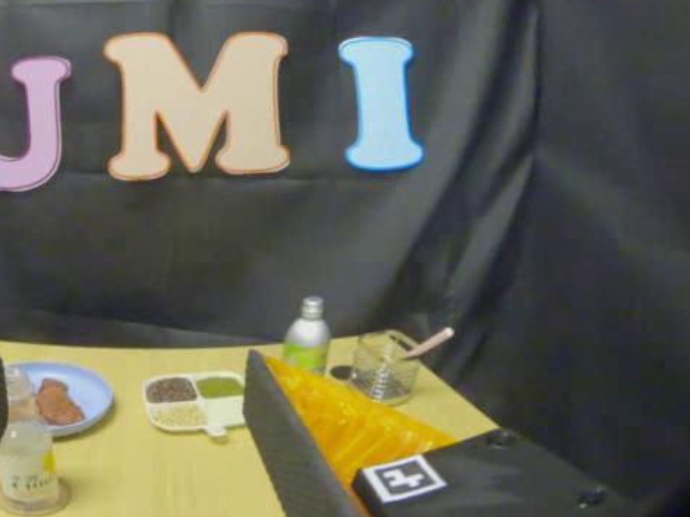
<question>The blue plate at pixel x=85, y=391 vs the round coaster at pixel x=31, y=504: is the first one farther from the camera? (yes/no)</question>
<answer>Yes.</answer>
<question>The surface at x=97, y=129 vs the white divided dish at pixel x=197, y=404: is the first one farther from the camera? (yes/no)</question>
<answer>Yes.</answer>
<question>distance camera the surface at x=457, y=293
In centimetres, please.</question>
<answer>106.4 centimetres or so.</answer>
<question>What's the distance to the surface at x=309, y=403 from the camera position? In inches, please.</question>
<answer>Looks like 5.1 inches.</answer>
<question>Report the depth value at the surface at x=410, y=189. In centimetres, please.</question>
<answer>Estimated at 96.0 centimetres.</answer>
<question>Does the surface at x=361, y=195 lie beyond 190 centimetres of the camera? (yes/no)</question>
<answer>No.</answer>
